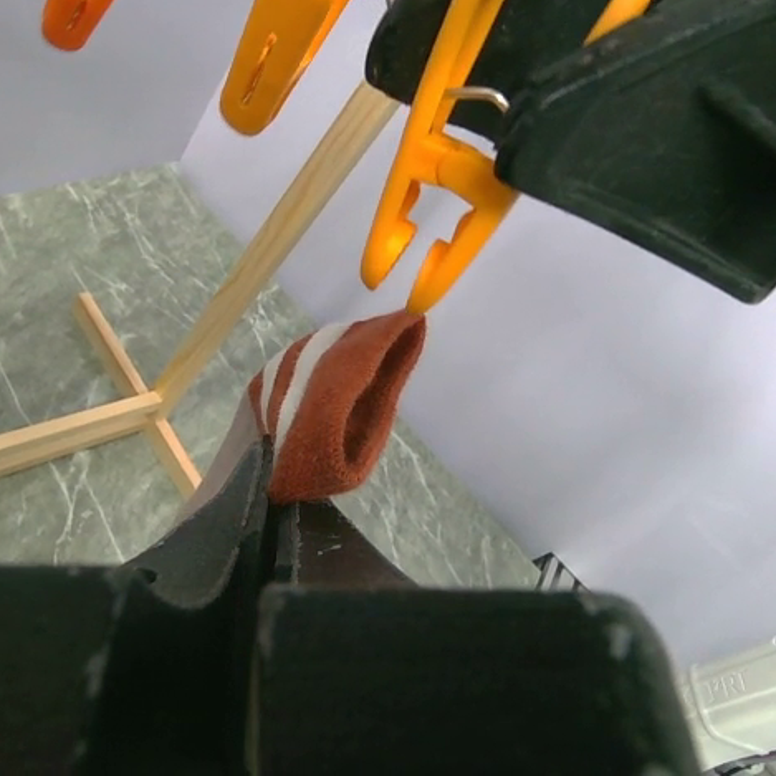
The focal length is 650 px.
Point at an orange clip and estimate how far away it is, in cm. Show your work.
Position in the image: (292, 15)
Endpoints: (245, 25), (309, 64)
Size in pixels = √((309 - 245)² + (64 - 25)²) = 75 px
True size ≈ 1.3 cm
Distance = focal length × true size / size in pixels = 650 × 1.3 / 75 = 11.3 cm
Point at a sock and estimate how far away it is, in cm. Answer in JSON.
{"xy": [321, 399], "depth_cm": 12.3}
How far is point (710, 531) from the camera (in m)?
0.707
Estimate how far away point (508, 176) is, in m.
0.087
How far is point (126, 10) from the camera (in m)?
0.594
